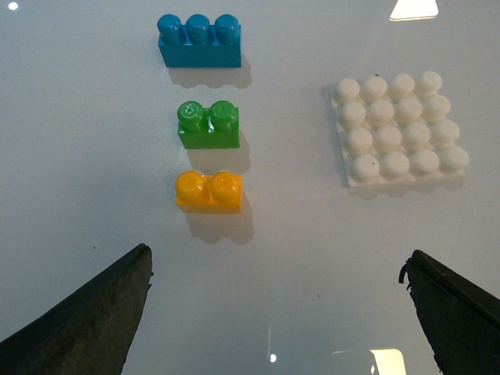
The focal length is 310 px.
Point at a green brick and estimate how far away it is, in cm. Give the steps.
Location: (205, 128)
Endpoints: (178, 125), (238, 124)
Apparent size = sqrt((238 - 178)^2 + (125 - 124)^2) = 60 px
Real size: about 6.1 cm
Distance from the camera = focal length * real size / apparent size = 310 * 6.1 / 60 = 31.5 cm
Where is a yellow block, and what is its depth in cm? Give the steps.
Location: (200, 193)
Endpoints: (175, 191), (241, 192)
Apparent size = sqrt((241 - 175)^2 + (192 - 191)^2) = 66 px
Real size: about 5.9 cm
Distance from the camera = focal length * real size / apparent size = 310 * 5.9 / 66 = 27.7 cm
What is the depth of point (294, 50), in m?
0.40
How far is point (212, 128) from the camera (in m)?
0.32
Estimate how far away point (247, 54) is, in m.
0.40
